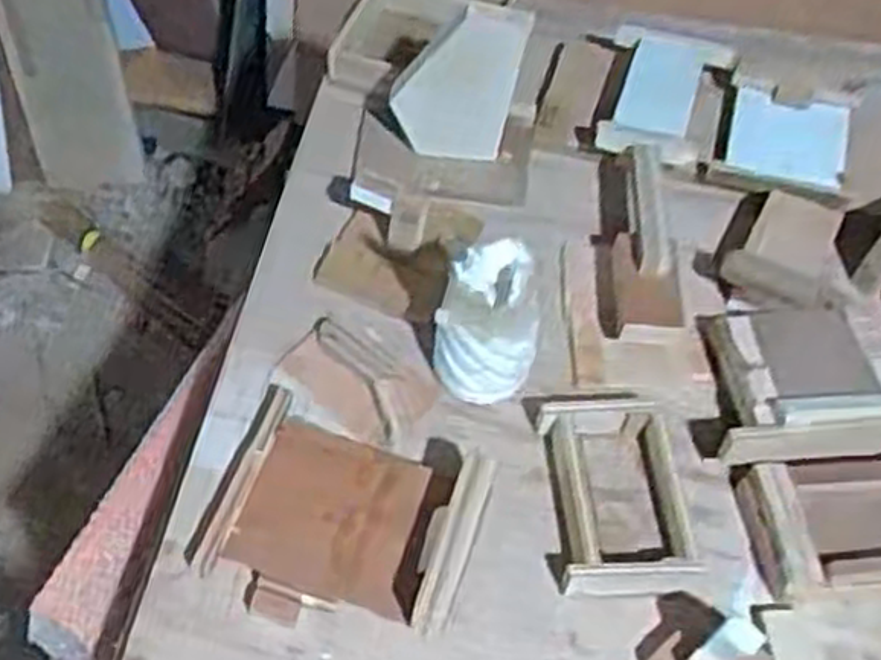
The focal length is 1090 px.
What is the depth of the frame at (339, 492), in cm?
65.4
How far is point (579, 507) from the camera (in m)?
0.644
